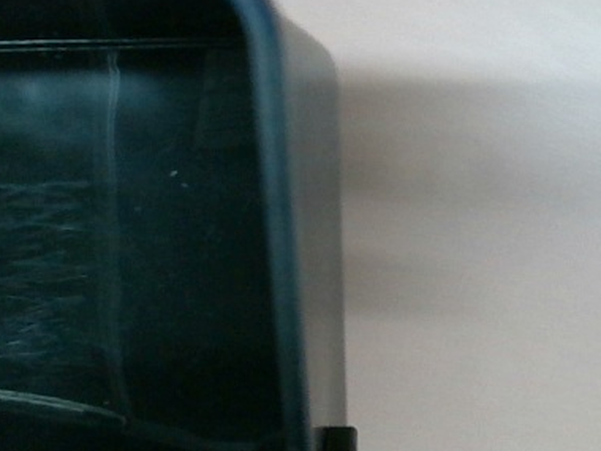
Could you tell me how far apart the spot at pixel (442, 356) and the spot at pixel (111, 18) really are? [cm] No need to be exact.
Somewhere around 24 cm.
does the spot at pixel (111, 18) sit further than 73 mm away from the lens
yes
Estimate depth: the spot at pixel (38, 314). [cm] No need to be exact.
Its depth is about 22 cm.
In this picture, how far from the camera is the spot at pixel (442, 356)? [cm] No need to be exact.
Estimated at 31 cm.
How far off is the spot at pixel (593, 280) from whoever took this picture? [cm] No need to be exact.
It's roughly 28 cm from the lens.
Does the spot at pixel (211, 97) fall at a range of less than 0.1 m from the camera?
no
